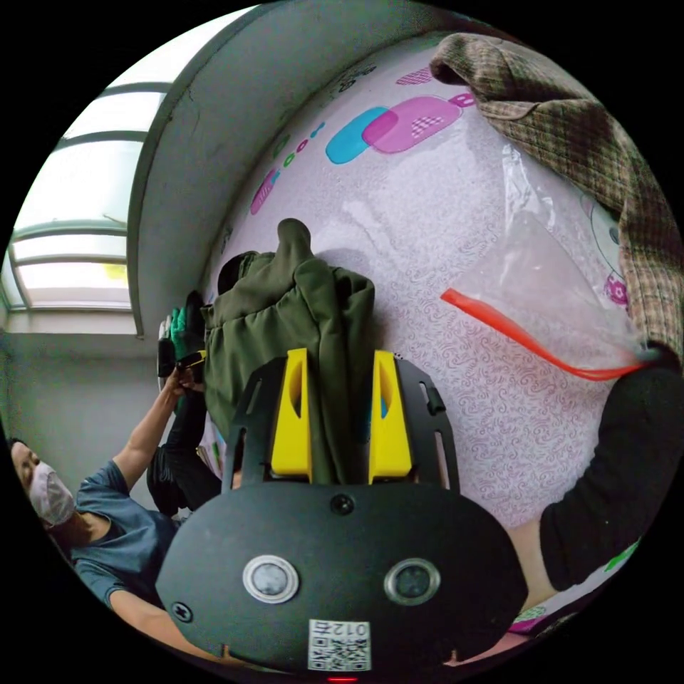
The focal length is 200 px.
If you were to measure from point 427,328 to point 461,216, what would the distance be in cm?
8.9

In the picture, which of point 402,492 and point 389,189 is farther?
point 389,189

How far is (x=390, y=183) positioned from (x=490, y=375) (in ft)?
0.581

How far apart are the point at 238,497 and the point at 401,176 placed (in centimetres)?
22.9

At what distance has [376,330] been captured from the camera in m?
0.143

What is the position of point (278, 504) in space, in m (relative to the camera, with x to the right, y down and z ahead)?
(-0.018, 0.042, 0.042)

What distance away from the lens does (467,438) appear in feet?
0.336

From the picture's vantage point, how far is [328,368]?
0.114 m

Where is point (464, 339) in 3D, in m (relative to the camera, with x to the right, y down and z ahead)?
(0.074, -0.006, 0.109)

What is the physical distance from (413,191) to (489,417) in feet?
0.583

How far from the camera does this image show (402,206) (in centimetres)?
13.7

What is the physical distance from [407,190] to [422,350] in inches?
5.31

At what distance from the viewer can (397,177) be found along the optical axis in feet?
0.447

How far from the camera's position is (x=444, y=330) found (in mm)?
116

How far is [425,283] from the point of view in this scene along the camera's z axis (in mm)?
125

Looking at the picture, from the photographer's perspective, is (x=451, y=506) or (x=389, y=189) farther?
(x=389, y=189)

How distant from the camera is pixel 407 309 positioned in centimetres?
13.3

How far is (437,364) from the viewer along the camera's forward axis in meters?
0.118

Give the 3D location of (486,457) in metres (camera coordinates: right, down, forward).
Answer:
(0.089, 0.067, 0.095)
